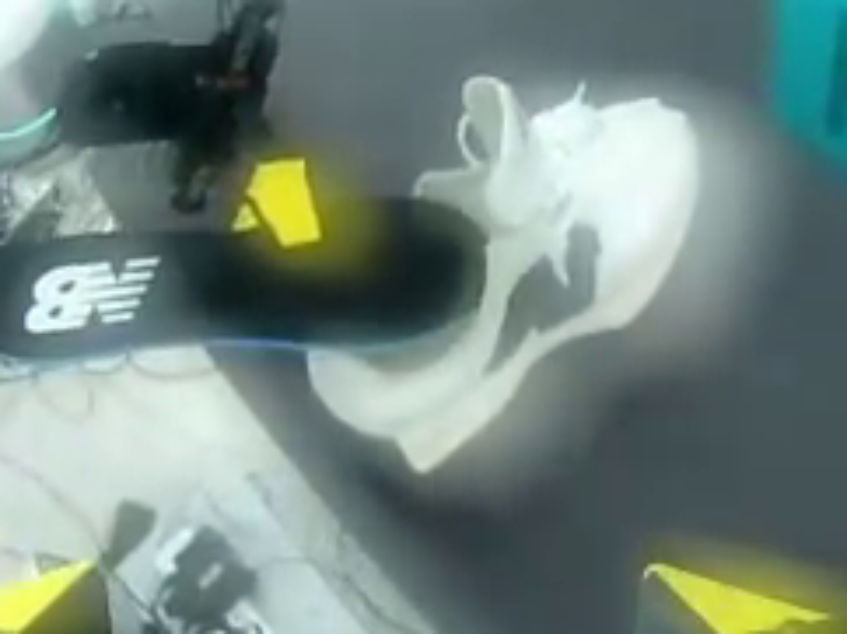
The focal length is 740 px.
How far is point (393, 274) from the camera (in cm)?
34.7
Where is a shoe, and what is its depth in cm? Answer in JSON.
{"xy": [582, 194], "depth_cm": 40.2}
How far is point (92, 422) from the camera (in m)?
1.577
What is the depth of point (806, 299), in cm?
40.0
